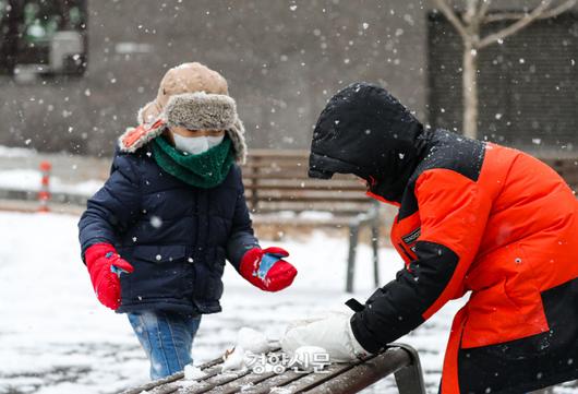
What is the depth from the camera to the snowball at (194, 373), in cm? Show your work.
Edge pixels: (183, 373), (205, 373)
Real size parallel to the image plane ~ 6.3 cm
Size in pixels = 205 - 183 = 22 px
Focal length ~ 1930 px
Depth = focal length * real size / size in pixels = 1930 * 6.3 / 22 = 552.7 cm
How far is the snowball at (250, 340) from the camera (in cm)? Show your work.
Edge pixels: (235, 342), (269, 342)
Real size parallel to the image plane ~ 10.8 cm
Size in pixels = 269 - 235 = 34 px
Depth = focal length * real size / size in pixels = 1930 * 10.8 / 34 = 613.1 cm
